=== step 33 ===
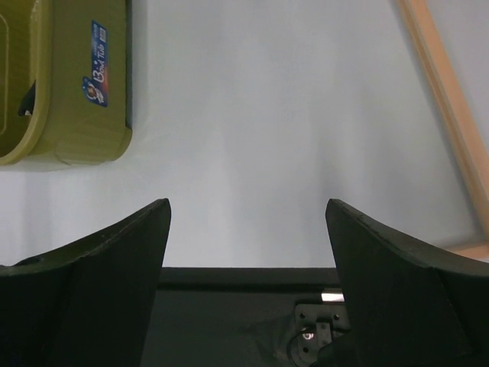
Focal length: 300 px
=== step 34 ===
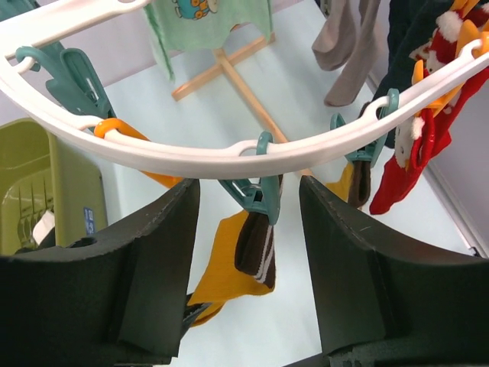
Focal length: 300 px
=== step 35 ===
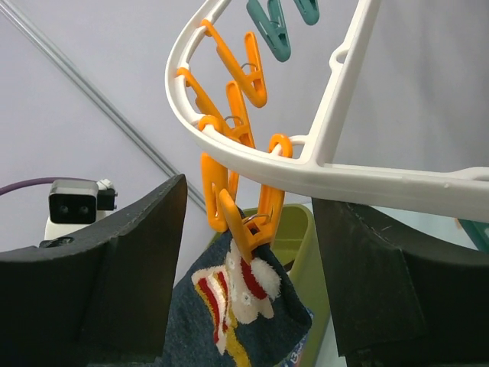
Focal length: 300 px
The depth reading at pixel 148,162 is 86.7 centimetres.
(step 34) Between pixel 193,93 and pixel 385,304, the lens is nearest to pixel 385,304.
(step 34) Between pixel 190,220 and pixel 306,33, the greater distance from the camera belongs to pixel 306,33.
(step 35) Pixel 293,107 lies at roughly 60.3 centimetres from the camera.
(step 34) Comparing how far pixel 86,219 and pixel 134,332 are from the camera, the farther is pixel 86,219.
